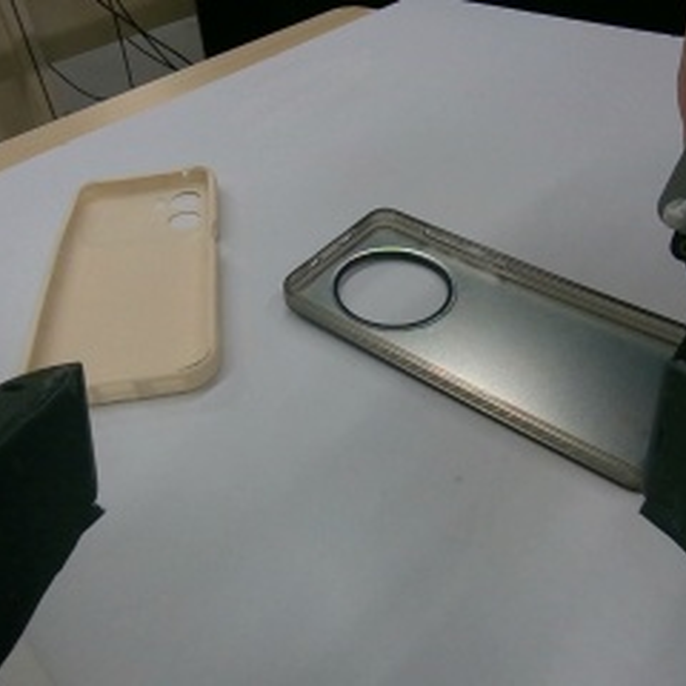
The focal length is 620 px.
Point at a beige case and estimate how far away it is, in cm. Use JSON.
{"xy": [130, 318], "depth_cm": 28.0}
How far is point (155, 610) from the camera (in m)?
0.180
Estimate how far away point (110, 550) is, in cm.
19.5
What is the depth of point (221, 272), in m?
0.304
